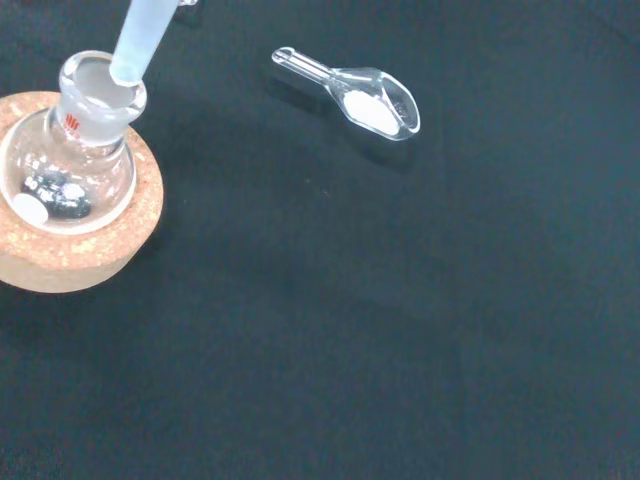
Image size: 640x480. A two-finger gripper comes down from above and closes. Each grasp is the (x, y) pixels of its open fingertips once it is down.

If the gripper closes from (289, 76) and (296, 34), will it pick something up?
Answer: No

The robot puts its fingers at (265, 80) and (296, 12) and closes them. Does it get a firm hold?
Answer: No

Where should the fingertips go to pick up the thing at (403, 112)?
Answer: [[345, 131], [368, 61]]

